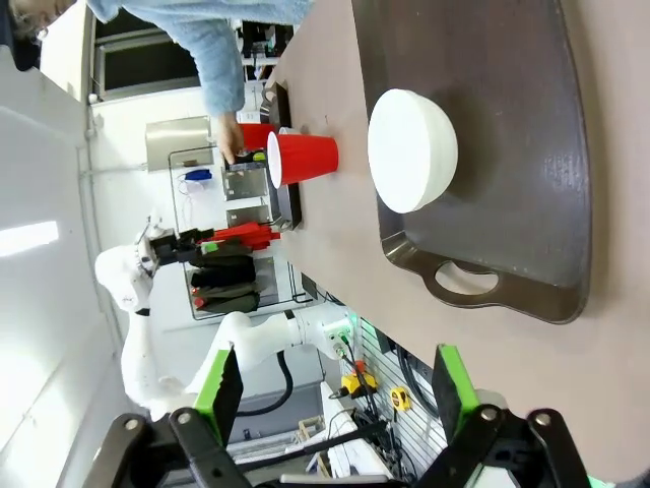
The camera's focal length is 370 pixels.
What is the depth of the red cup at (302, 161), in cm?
61.7
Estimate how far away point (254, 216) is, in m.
4.294
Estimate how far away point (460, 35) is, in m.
0.272
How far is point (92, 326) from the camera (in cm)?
324.7
